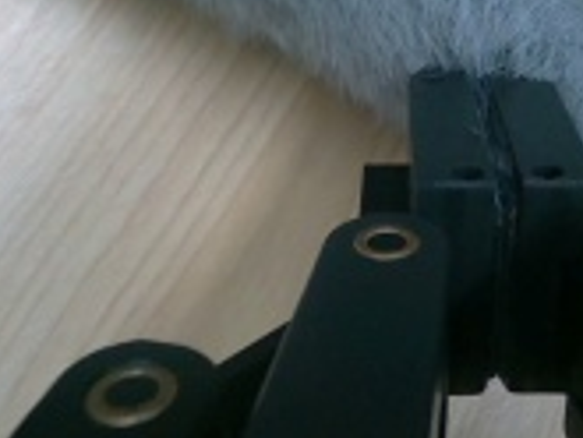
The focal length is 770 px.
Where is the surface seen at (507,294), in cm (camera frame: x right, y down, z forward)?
(2.3, 0.8, 8.0)

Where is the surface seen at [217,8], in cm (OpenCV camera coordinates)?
(-1.1, -3.1, 11.4)

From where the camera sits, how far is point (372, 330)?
0.205 feet

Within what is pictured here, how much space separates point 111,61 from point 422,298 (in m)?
0.072

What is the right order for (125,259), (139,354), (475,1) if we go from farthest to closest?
1. (125,259)
2. (475,1)
3. (139,354)

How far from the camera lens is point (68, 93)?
0.118 meters

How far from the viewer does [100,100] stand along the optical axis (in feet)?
0.386

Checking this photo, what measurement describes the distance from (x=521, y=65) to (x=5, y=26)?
0.075 metres

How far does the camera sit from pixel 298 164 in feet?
0.387

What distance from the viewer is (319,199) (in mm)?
117

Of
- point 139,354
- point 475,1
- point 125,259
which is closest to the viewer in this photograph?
point 139,354

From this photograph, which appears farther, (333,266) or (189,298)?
(189,298)

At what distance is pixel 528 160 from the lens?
0.258 ft

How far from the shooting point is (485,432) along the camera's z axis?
114 mm

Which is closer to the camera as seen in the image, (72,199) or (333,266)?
(333,266)

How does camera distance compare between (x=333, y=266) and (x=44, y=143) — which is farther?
(x=44, y=143)

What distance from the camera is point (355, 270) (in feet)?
0.231

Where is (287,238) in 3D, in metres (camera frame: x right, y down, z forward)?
(0.000, 0.003, 0.116)

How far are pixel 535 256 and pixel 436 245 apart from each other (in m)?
0.013

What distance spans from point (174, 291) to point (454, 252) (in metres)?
0.049

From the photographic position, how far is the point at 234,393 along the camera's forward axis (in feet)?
0.218
